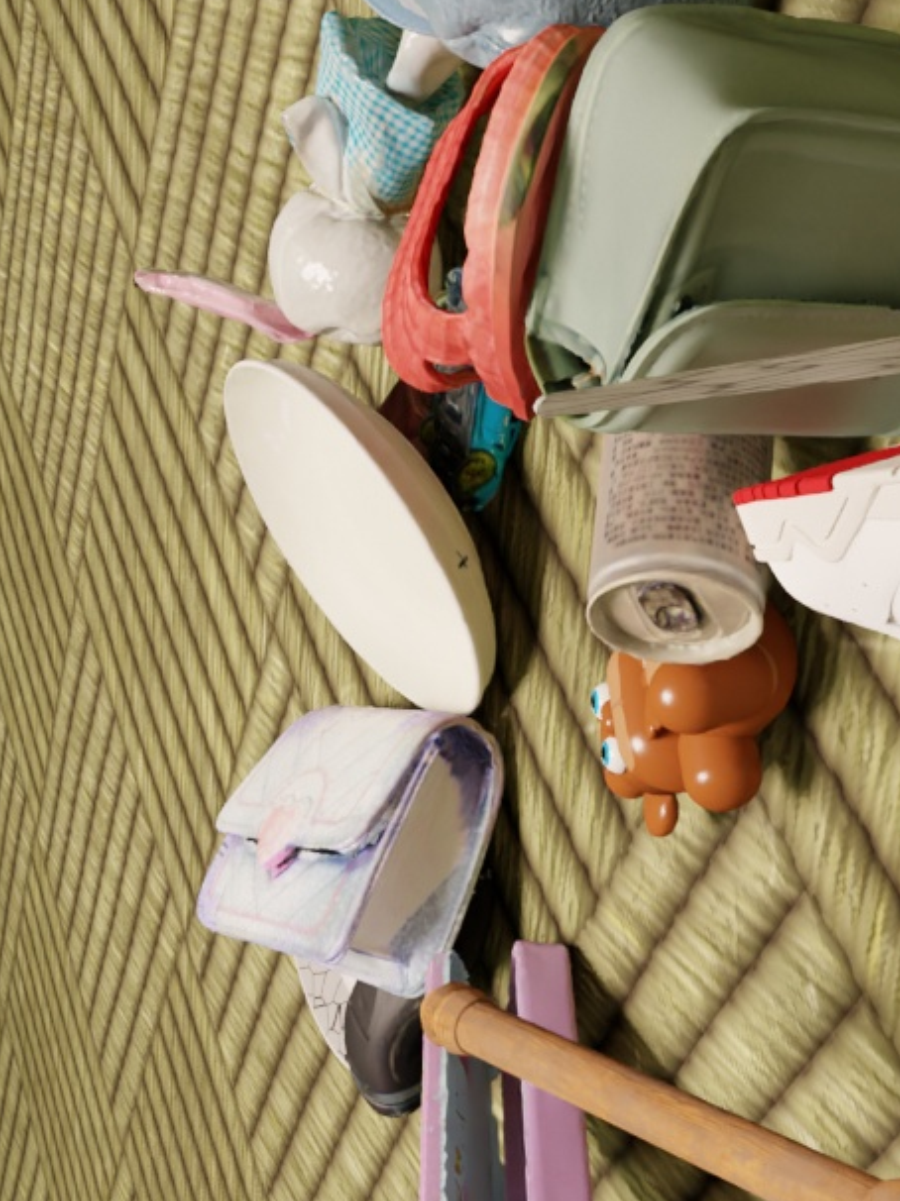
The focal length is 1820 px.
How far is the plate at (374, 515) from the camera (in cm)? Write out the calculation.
Opposite edges: (237, 362), (486, 688)
Actual span across the line of sight ≈ 18.2 cm
Apparent span = √((486 − 237)² + (688 − 362)²) = 410 px
Distance from the camera = focal length × actual span ÷ apparent span = 1820 × 18.2 ÷ 410 = 80.8 cm
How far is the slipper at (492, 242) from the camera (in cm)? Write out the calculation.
Opposite edges: (582, 25), (517, 419)
Actual span across the line of sight ≈ 12.8 cm
Apparent span = √((582 − 517)² + (419 − 25)²) = 399 px
Distance from the camera = focal length × actual span ÷ apparent span = 1820 × 12.8 ÷ 399 = 58.4 cm
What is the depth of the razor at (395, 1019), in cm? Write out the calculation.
Opposite edges: (489, 862), (385, 1115)
Actual span across the line of sight ≈ 13.0 cm
Apparent span = √((489 − 385)² + (1115 − 862)²) = 274 px
Distance from the camera = focal length × actual span ÷ apparent span = 1820 × 13.0 ÷ 274 = 86.4 cm
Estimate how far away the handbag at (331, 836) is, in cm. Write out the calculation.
Opposite edges: (394, 708), (307, 966)
Actual span across the line of sight ≈ 12.6 cm
Apparent span = √((394 − 307)² + (966 − 708)²) = 272 px
Distance from the camera = focal length × actual span ÷ apparent span = 1820 × 12.6 ÷ 272 = 84.3 cm
